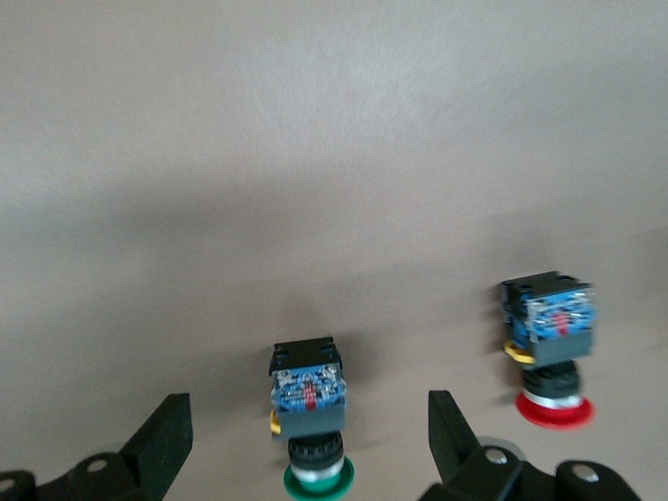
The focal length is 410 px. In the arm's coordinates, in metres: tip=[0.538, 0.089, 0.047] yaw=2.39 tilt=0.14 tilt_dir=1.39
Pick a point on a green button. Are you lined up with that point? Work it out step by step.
Green button: at (310, 418)
Going straight down, the gripper lands at: (307, 355)
Gap right in the picture ≈ 0.000 m
Gap up in the picture ≈ -0.028 m
Picture right, in the arm's axes = (cos(yaw), sin(yaw)) = (cos(2.39), sin(2.39)) = (-0.731, 0.683)
Picture up, in the arm's axes = (-sin(yaw), cos(yaw)) = (-0.683, -0.731)
Move = gap right · picture right + gap up · picture up = 0.000 · (-0.731, 0.683) + (-0.028) · (-0.683, -0.731) = (0.019, 0.020) m
Goal = tip + move = (0.538, 0.089) + (0.019, 0.020) = (0.557, 0.109) m
Distance to move = √(0.019² + 0.020²) = 0.028 m
Lined up (within 0.02 m)? 0.028 ≥ 0.02, so no
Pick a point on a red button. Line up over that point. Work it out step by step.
Red button: at (548, 351)
Going straight down, the gripper lands at: (307, 355)
Gap right in the picture ≈ 0.120 m
Gap up in the picture ≈ 0.000 m
Picture right, in the arm's axes = (cos(yaw), sin(yaw)) = (cos(2.39), sin(2.39)) = (-0.731, 0.683)
Picture up, in the arm's axes = (-sin(yaw), cos(yaw)) = (-0.683, -0.731)
Move = gap right · picture right + gap up · picture up = 0.120 · (-0.731, 0.683) + 0.000 · (-0.683, -0.731) = (-0.088, 0.082) m
Goal = tip + move = (0.538, 0.089) + (-0.088, 0.082) = (0.450, 0.171) m
Distance to move = √((-0.088)² + 0.082²) = 0.120 m
Lined up before moving (within 0.02 m)? 0.120 ≥ 0.02, so no
